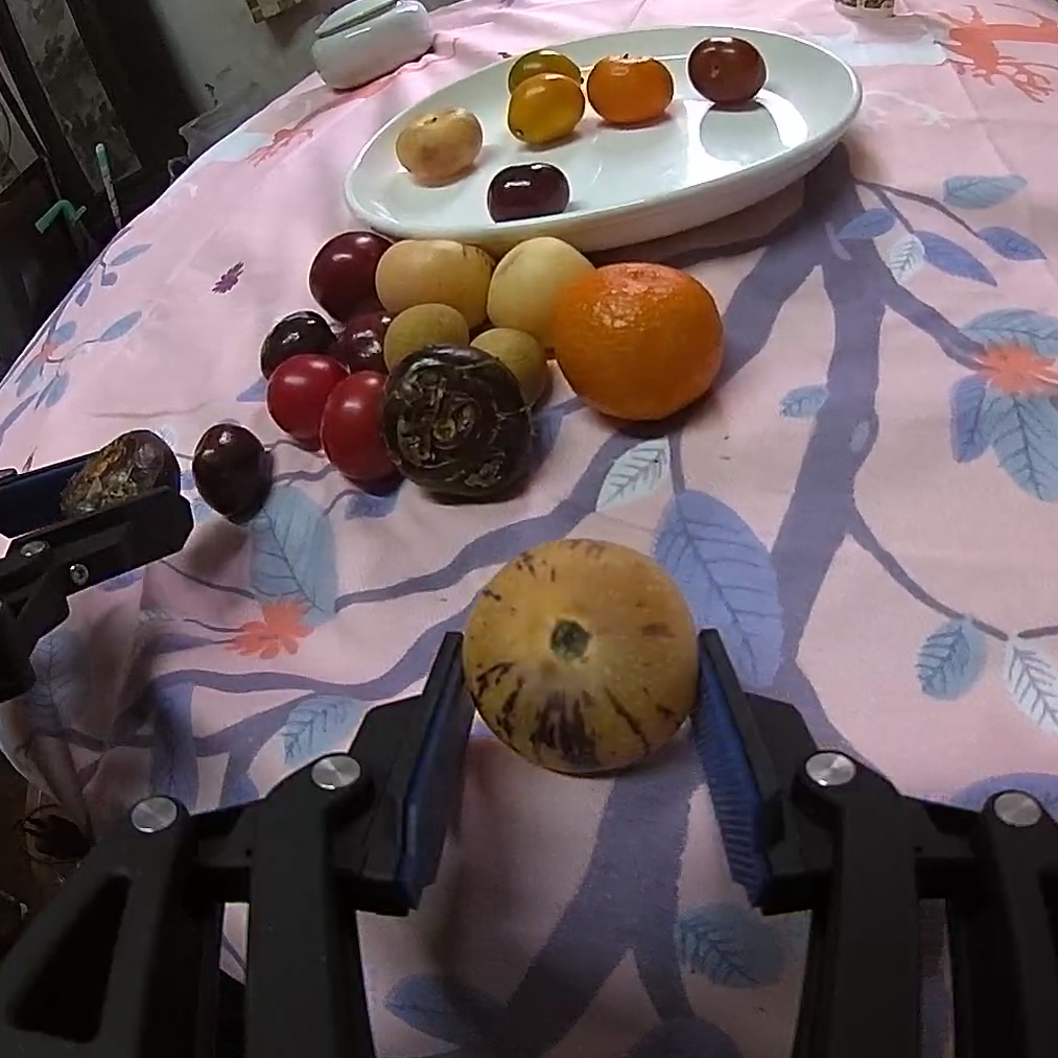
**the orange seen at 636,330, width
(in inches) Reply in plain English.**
The width across the orange seen at 636,330 works out to 1.8 inches.

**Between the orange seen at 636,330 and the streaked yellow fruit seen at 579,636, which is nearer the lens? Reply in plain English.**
When the streaked yellow fruit seen at 579,636 and the orange seen at 636,330 are compared by distance to the camera, the closer is the streaked yellow fruit.

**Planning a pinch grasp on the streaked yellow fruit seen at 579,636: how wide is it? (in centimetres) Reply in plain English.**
The real-world width of the streaked yellow fruit seen at 579,636 is close to 3.9 centimetres.

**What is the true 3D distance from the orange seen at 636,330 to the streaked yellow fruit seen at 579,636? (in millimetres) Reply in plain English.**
Going straight from the orange seen at 636,330 to the streaked yellow fruit seen at 579,636 covers 89 millimetres.

